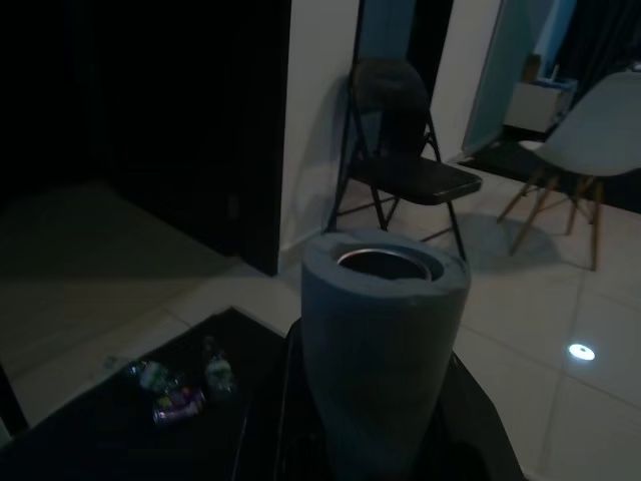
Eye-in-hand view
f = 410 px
**How far off is pixel x=153, y=373 from whoever took this picture? No need to be exact. Write numbers in words.**
One hundred six centimetres.

**Distance of pixel x=153, y=373 relative to pixel x=176, y=411? No need to be exact. Write numbers in words.**
Thirteen centimetres.

**distance camera pixel x=176, y=411
No need to be exact. Write numbers in words.**
Ninety-eight centimetres.

